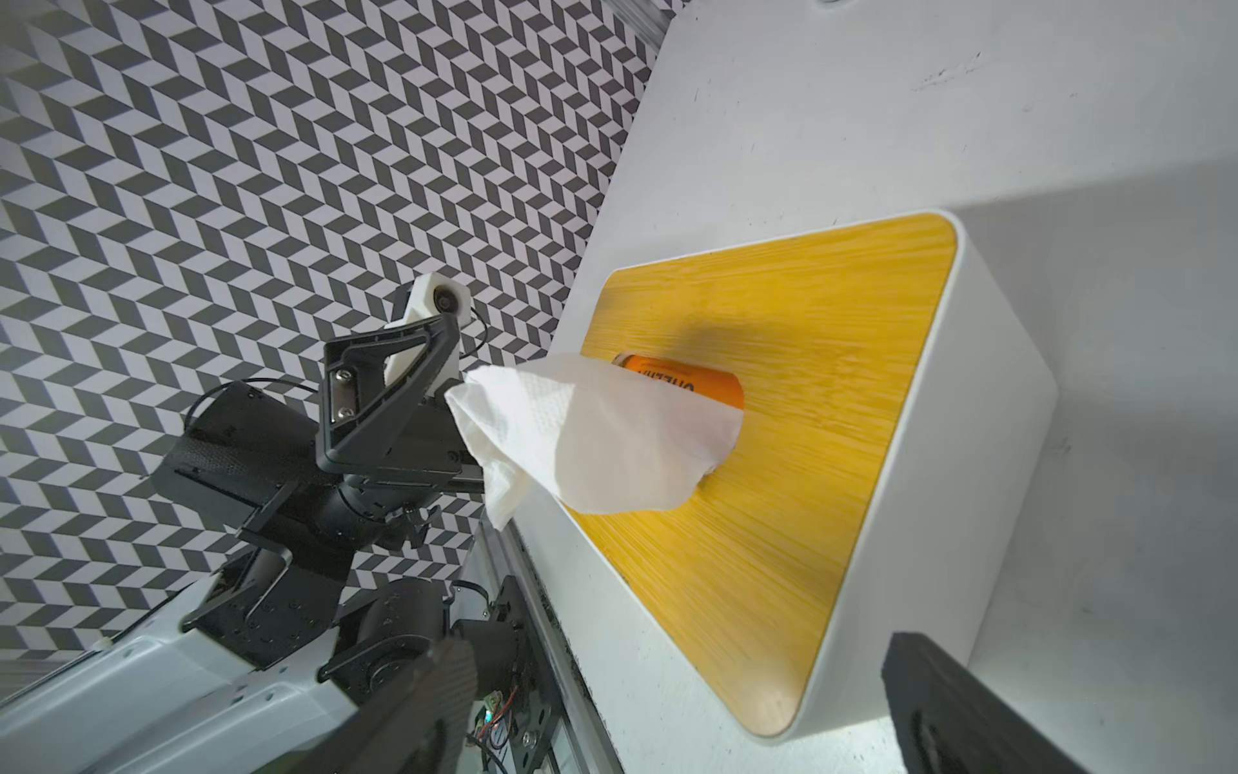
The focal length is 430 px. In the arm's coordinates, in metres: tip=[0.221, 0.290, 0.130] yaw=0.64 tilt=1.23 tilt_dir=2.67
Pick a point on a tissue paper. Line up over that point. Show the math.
Tissue paper: at (569, 423)
Going straight down, the gripper lands at: (740, 656)
Gap right in the picture: about -0.005 m
Gap up in the picture: about 0.046 m
Picture right, in the arm's axes = (cos(yaw), sin(yaw)) = (cos(0.64), sin(0.64)) = (0.802, 0.597)
Picture up, in the arm's axes = (-sin(yaw), cos(yaw)) = (-0.597, 0.802)
Move = gap right * picture right + gap up * picture up = -0.005 * (0.802, 0.597) + 0.046 * (-0.597, 0.802) = (-0.031, 0.034) m
Goal = tip + move = (0.221, 0.290) + (-0.031, 0.034) = (0.190, 0.324) m
Length of the move = sqrt((-0.031)^2 + 0.034^2) = 0.046 m
Lined up before moving (within 0.02 m)? 0.046 >= 0.02, so no
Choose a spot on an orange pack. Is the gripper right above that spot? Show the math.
Orange pack: at (711, 382)
Going straight down, the gripper lands at: (740, 656)
Gap right in the picture: about -0.001 m
Gap up in the picture: about 0.078 m
Picture right, in the arm's axes = (cos(yaw), sin(yaw)) = (cos(0.64), sin(0.64)) = (0.802, 0.597)
Picture up, in the arm's axes = (-sin(yaw), cos(yaw)) = (-0.597, 0.802)
Move = gap right * picture right + gap up * picture up = -0.001 * (0.802, 0.597) + 0.078 * (-0.597, 0.802) = (-0.047, 0.062) m
Goal = tip + move = (0.221, 0.290) + (-0.047, 0.062) = (0.174, 0.352) m
Length of the move = sqrt((-0.047)^2 + 0.062^2) = 0.078 m
Lined up (within 0.02 m)? 0.078 >= 0.02, so no
